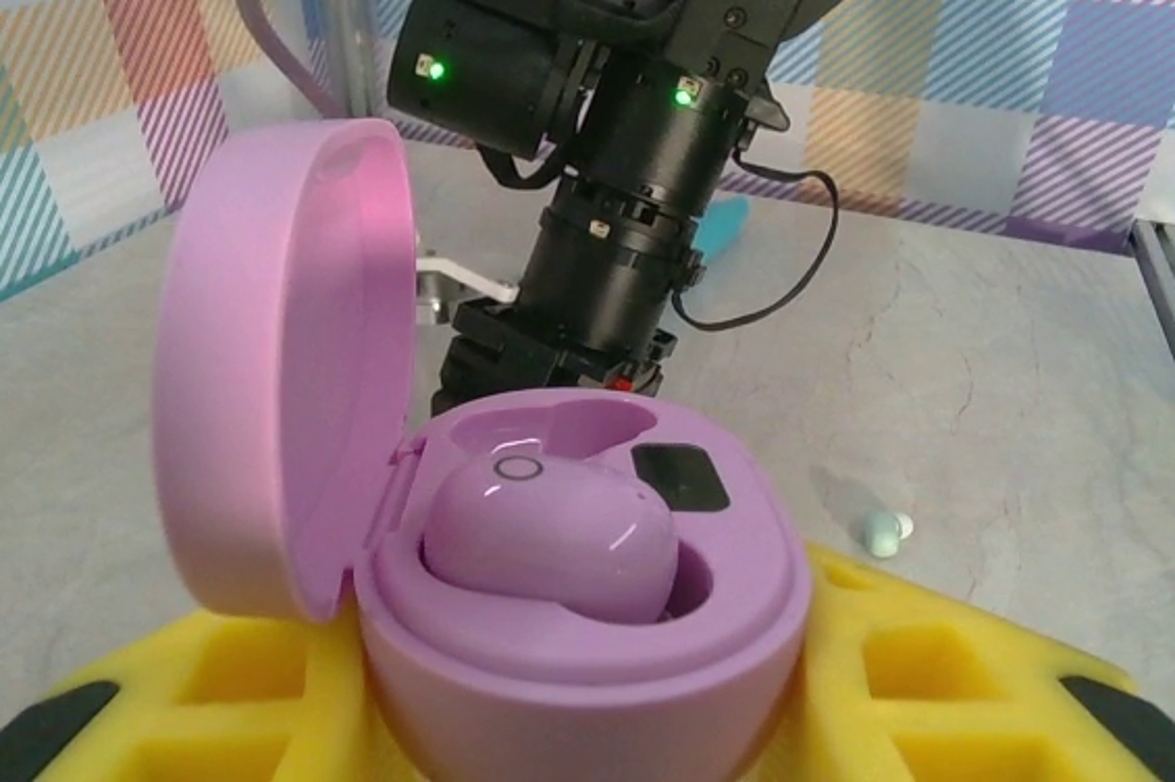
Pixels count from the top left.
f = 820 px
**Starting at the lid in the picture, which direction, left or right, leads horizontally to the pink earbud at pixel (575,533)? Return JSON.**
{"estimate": "right"}

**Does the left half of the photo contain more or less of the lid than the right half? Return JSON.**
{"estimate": "more"}

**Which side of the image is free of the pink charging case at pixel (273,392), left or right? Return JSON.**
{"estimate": "right"}

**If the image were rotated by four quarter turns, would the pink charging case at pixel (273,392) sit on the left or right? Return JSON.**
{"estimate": "left"}

